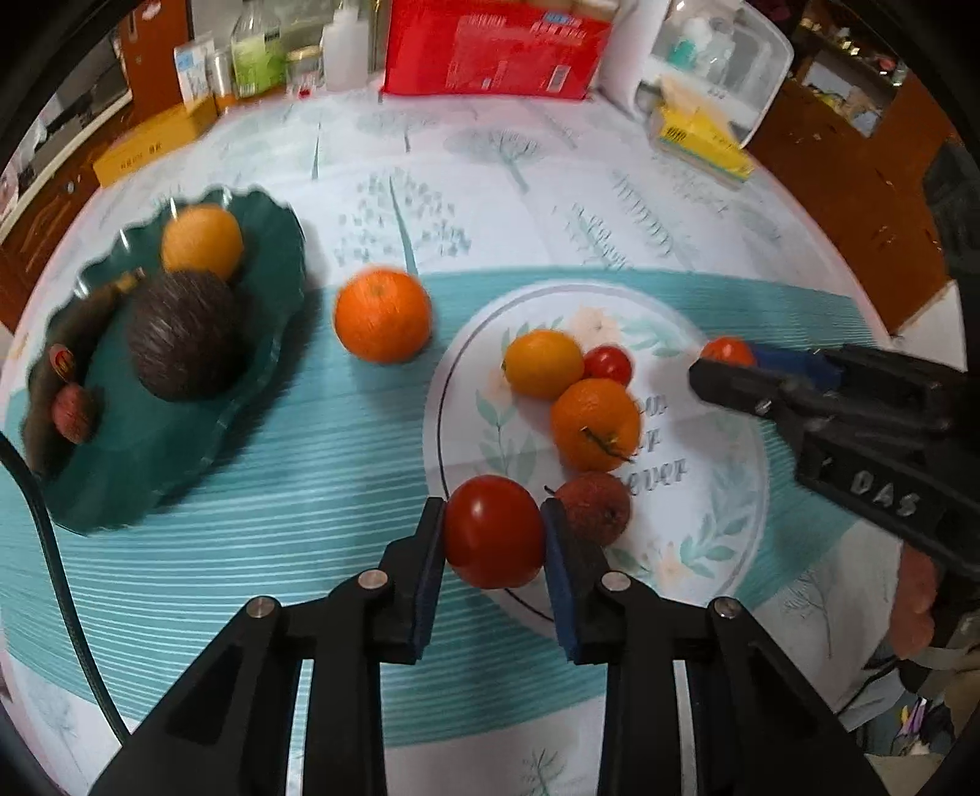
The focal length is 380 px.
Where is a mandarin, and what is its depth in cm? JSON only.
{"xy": [596, 423], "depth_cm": 14.3}
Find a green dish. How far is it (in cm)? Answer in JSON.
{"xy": [258, 368], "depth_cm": 14.2}
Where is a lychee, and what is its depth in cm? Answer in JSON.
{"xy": [598, 506], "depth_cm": 13.5}
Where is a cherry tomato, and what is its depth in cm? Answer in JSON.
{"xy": [608, 366], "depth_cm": 16.7}
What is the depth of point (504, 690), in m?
0.12
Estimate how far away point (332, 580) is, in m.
0.13
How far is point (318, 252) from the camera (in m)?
0.20
